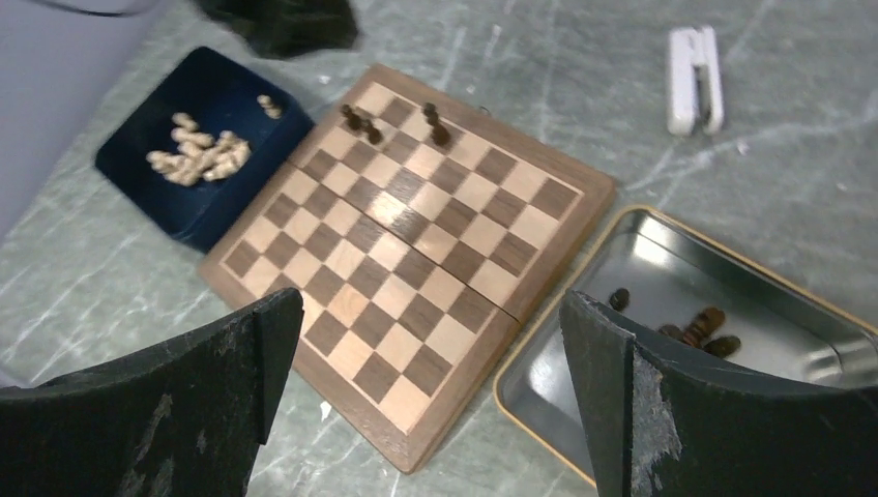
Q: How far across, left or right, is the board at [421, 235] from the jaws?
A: left 0.017 m
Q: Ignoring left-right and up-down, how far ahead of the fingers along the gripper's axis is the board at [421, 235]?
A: 0.182 m
